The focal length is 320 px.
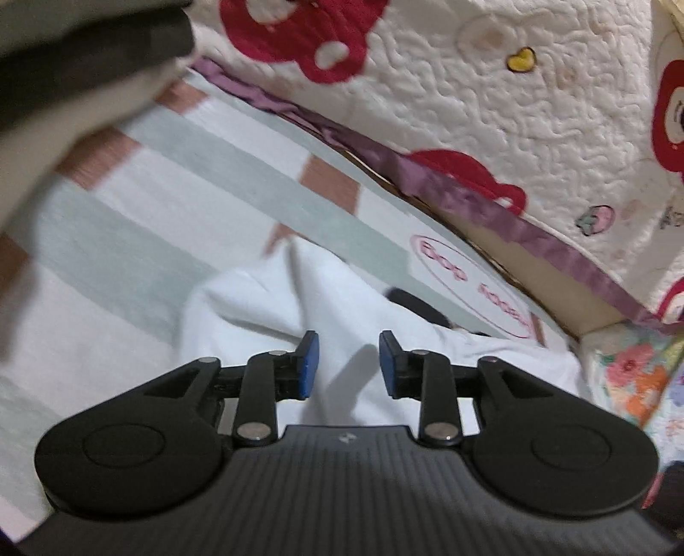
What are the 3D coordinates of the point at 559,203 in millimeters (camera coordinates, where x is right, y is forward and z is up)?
(317, 386, 91)

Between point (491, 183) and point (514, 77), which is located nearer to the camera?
point (514, 77)

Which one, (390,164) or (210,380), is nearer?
(210,380)

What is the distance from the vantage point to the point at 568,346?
54.6 cm

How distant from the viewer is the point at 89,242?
5.90 inches

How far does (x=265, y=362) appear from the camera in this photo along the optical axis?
97 millimetres

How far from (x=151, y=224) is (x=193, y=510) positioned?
0.633ft

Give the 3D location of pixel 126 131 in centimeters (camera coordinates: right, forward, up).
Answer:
(-18.2, 20.6, 11.3)

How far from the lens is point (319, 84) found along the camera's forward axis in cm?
33.2

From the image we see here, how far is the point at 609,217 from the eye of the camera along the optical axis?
379 mm

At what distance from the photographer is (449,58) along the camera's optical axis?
291 millimetres

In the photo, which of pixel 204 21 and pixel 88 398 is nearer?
pixel 88 398

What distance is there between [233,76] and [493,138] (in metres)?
0.335

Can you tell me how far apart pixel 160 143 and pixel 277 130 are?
14.2cm

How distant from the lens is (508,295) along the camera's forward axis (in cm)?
45.8

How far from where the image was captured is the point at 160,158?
0.215 metres

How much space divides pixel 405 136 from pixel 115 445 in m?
0.394

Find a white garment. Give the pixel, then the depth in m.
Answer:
(257, 308), 0.185 m
